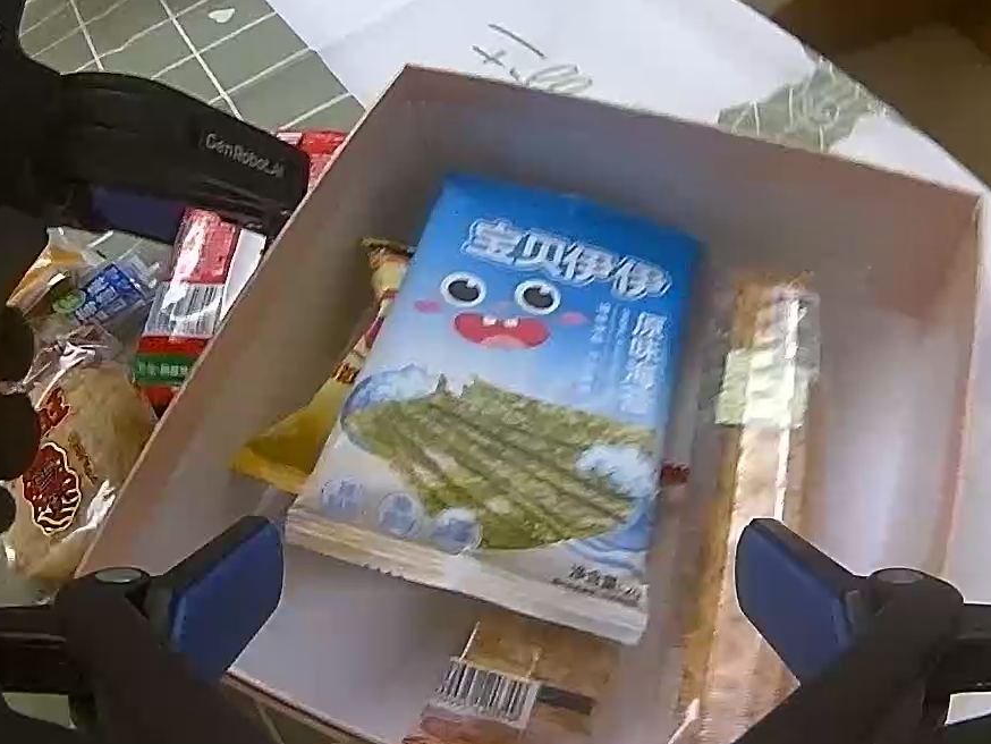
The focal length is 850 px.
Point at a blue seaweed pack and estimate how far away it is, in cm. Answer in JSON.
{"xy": [516, 381], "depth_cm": 22.9}
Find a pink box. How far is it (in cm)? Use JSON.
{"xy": [867, 200], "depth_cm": 24.1}
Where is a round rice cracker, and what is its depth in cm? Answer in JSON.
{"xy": [76, 461], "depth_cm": 25.7}
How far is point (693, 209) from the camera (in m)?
0.272
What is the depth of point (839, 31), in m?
0.622
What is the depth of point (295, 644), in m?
0.234
